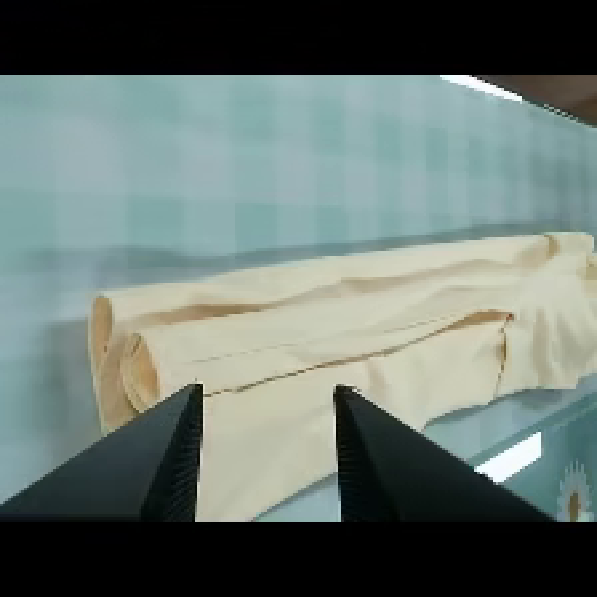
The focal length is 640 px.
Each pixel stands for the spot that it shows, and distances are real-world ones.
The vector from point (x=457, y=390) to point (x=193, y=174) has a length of 30 cm.
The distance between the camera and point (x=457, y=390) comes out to 54 cm.
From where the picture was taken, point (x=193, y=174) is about 37 cm away.
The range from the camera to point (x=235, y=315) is 38 cm.
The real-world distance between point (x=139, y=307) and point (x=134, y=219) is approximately 5 cm.
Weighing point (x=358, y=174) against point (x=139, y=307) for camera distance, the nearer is point (x=139, y=307).
